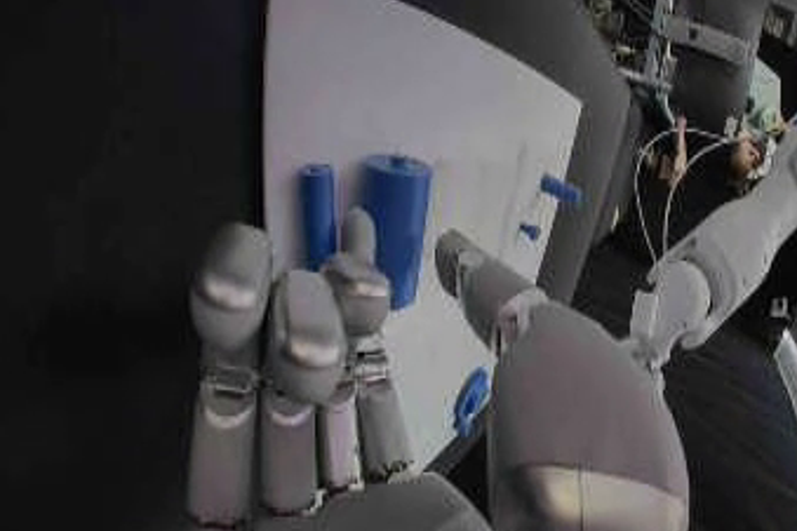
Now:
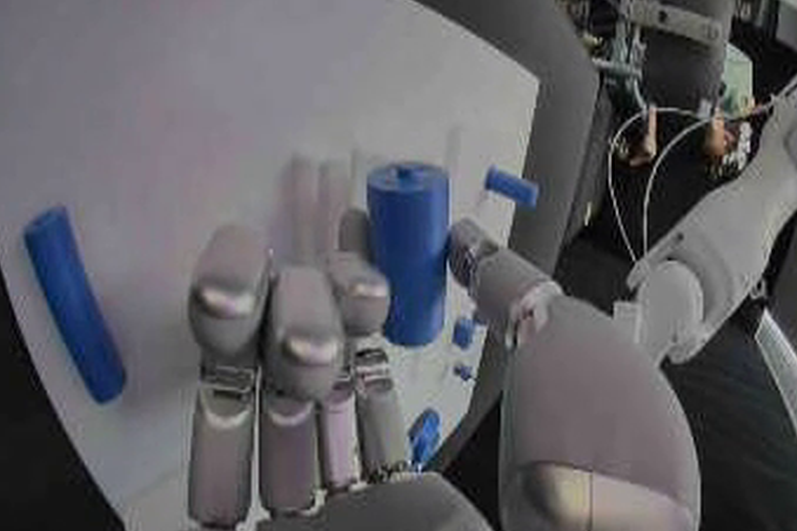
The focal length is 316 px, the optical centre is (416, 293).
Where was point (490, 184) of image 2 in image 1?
[543, 186]
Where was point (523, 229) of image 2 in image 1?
[562, 228]
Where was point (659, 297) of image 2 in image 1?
[672, 292]
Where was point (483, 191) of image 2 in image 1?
[538, 192]
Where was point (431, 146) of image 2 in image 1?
[508, 154]
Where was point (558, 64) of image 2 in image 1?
[594, 80]
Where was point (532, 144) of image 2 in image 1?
[574, 153]
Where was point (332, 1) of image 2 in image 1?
[464, 52]
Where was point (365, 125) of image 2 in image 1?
[473, 137]
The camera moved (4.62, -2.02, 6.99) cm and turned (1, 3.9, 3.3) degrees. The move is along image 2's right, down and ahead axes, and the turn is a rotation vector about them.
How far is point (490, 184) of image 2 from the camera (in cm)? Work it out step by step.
Same point in image 1: (543, 186)
Lens distortion: too large to triangulate
Estimated depth ≈ 24.7 cm
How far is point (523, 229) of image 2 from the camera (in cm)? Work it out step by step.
Same point in image 1: (562, 228)
Lens distortion: too large to triangulate
Estimated depth ≈ 40.1 cm
